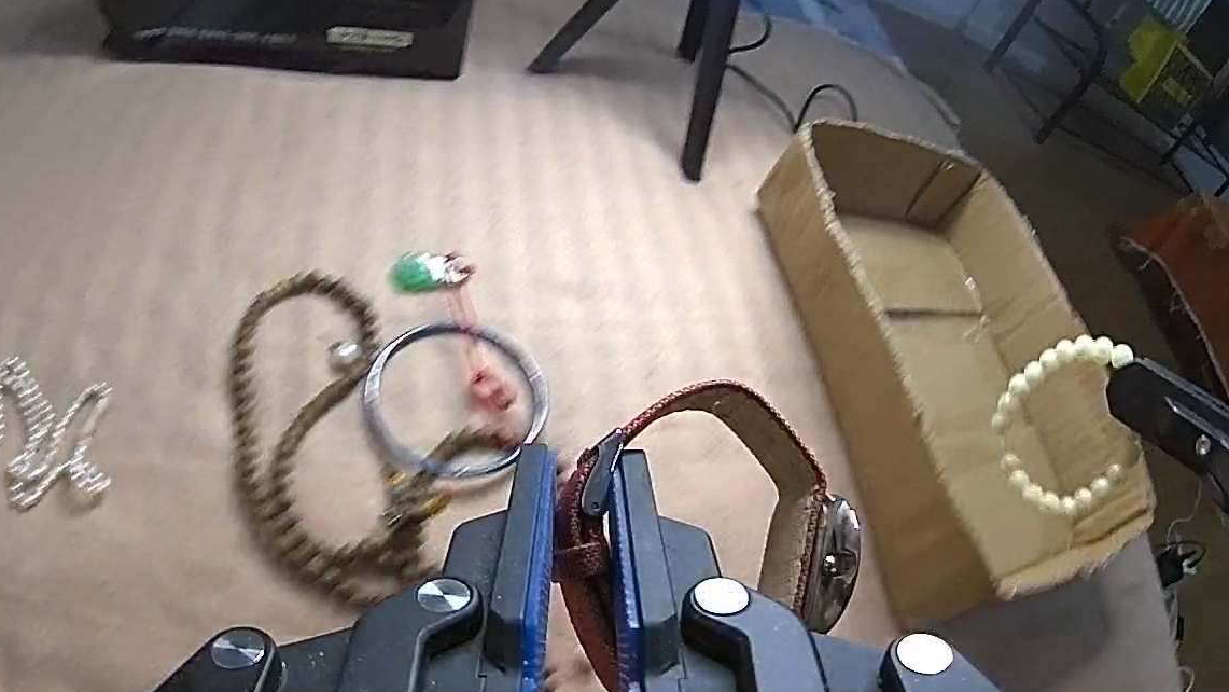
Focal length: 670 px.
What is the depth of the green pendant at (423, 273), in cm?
30.1
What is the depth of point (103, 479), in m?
0.19
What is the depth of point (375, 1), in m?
0.34
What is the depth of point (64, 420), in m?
0.20
